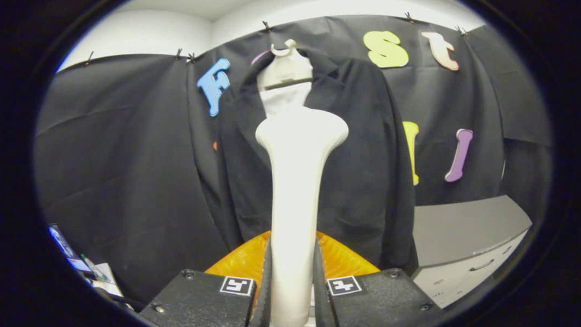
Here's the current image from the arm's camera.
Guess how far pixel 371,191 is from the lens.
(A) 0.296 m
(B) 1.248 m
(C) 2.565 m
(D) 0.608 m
A
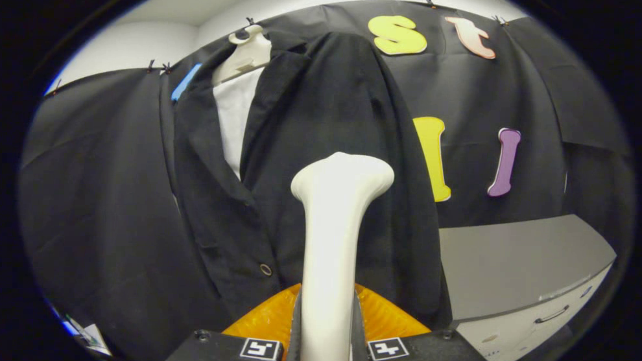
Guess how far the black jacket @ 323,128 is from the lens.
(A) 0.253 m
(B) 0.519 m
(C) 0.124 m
A
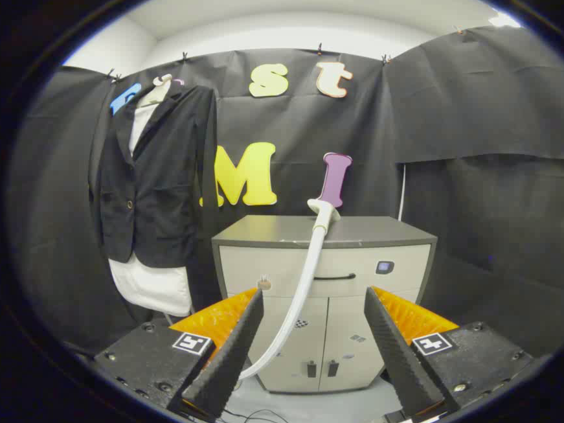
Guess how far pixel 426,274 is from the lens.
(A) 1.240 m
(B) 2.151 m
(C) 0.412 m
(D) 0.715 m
C
